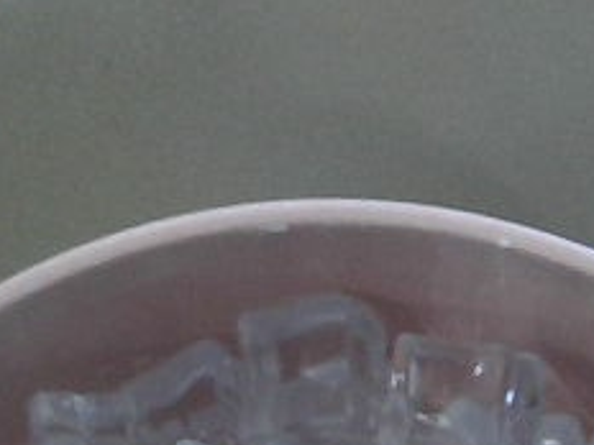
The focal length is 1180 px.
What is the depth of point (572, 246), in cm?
16.6
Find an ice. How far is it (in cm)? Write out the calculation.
Location: (467, 397)
Edge pixels: (391, 390), (538, 411)
Apparent size = sqrt((538 - 391)^2 + (411 - 390)^2) = 148 px
Actual size ≈ 2.5 cm
Distance from the camera = focal length * actual size / apparent size = 1180 * 2.5 / 148 = 19.9 cm
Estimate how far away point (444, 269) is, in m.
0.183
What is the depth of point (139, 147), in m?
0.272
